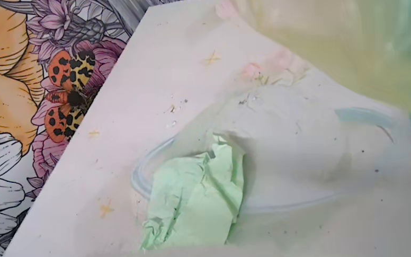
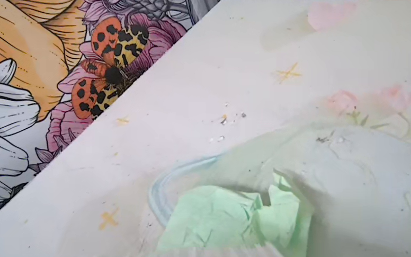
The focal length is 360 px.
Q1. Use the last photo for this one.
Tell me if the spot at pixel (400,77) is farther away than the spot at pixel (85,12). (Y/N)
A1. N

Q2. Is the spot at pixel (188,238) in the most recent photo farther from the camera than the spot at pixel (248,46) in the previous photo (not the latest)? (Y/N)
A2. N

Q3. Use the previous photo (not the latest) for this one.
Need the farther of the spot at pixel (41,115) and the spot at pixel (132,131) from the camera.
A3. the spot at pixel (41,115)

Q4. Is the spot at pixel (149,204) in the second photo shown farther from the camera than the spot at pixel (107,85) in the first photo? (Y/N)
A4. N

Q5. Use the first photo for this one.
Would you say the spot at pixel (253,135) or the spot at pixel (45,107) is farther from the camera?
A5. the spot at pixel (45,107)

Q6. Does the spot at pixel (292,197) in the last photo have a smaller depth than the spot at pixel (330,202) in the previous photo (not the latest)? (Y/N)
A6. Y

